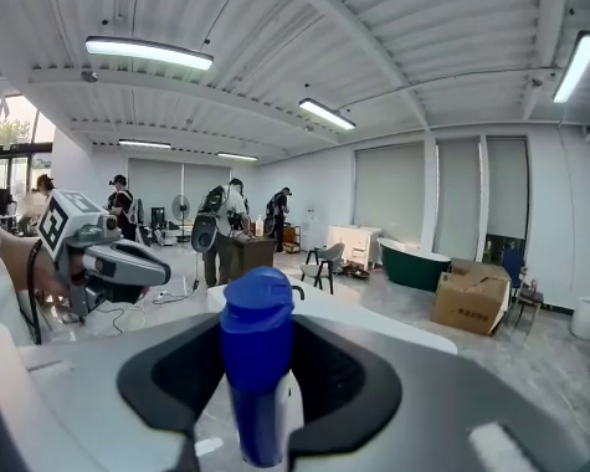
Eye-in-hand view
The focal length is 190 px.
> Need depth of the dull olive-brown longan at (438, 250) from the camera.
The camera can't see the dull olive-brown longan from here.
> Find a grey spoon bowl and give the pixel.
This photo doesn't show any grey spoon bowl.
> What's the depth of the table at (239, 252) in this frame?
238 centimeters
